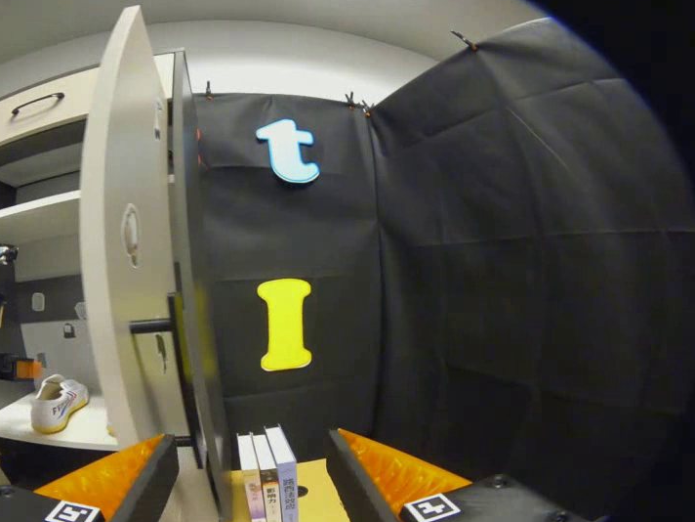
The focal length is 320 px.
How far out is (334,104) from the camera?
1118 millimetres

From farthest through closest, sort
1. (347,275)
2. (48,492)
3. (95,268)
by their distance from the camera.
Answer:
(347,275), (95,268), (48,492)

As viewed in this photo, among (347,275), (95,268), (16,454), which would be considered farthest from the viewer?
(347,275)

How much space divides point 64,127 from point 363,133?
3.287ft

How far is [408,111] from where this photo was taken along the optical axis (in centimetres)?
93.9

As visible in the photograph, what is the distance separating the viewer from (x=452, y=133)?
80.6cm

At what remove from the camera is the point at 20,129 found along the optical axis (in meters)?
0.259

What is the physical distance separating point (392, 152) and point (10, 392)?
1368 mm

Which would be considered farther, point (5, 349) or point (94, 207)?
point (5, 349)

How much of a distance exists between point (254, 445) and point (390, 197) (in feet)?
2.988

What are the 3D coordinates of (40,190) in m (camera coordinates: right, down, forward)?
(-0.717, -0.242, 0.472)

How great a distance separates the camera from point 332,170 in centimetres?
104.9

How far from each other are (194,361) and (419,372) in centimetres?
74.9

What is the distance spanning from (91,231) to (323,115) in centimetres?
113.8

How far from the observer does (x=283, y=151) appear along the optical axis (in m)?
0.980

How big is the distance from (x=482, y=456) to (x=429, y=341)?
0.423m

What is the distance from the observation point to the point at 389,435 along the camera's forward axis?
964 mm

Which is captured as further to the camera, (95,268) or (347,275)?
(347,275)

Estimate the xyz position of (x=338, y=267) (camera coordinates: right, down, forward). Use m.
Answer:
(-0.029, 0.023, 1.013)

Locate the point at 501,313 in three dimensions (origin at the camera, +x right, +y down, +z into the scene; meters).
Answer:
(0.391, 0.126, 0.702)

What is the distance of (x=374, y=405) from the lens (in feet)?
3.413

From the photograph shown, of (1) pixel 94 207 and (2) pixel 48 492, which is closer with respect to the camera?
(2) pixel 48 492

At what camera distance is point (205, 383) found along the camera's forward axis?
0.353 meters
